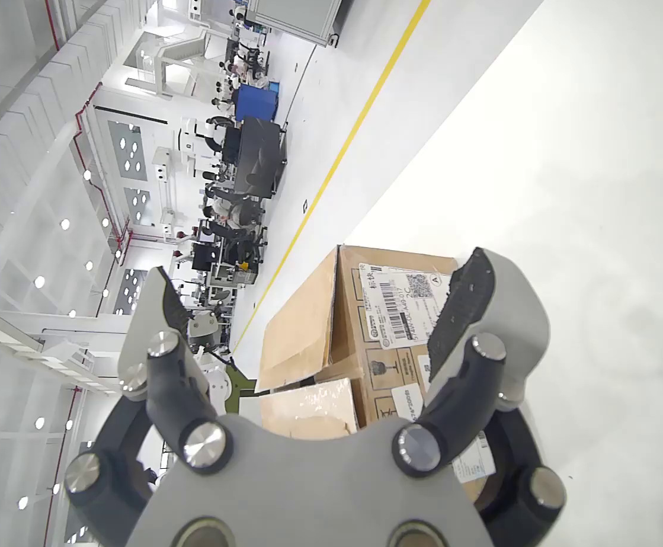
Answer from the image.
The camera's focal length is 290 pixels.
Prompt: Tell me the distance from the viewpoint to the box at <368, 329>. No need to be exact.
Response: 26 centimeters.

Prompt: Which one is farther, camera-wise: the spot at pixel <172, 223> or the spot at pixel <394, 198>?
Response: The spot at pixel <172, 223>.

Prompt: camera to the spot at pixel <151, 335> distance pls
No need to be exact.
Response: 9 centimeters.

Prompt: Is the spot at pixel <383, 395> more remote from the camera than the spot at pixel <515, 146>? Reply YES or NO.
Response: NO.

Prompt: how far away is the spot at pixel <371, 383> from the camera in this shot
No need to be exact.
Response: 23 centimeters.

